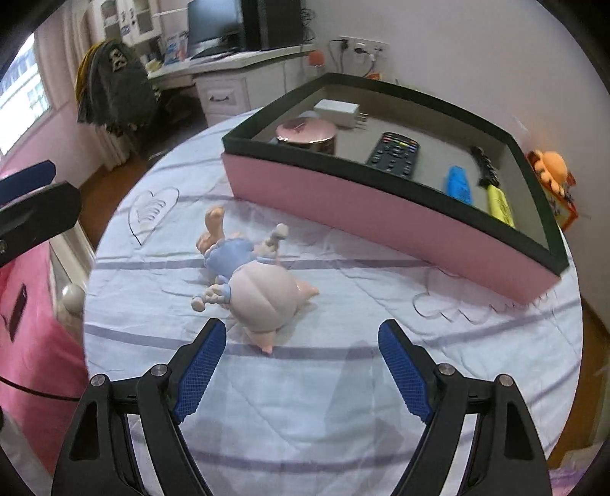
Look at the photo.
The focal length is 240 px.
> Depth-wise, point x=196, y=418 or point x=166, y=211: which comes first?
Point x=196, y=418.
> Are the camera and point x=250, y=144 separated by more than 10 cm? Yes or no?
Yes.
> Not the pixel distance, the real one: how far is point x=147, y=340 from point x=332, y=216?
Approximately 15.5 cm.
